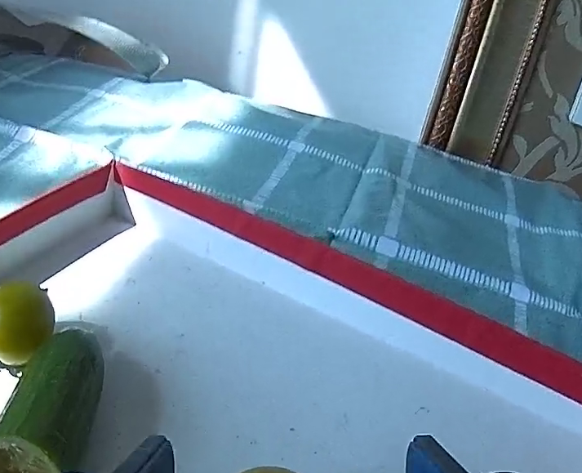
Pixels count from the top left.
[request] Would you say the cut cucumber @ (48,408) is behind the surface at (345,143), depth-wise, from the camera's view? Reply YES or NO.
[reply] NO.
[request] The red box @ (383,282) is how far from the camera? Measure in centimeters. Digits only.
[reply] 29.9
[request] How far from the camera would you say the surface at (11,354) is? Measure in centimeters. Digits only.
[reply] 23.1
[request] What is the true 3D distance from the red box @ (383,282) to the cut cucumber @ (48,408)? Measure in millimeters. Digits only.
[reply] 170
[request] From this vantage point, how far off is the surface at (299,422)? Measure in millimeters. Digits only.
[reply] 252
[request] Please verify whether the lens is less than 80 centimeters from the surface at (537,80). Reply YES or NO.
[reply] YES.
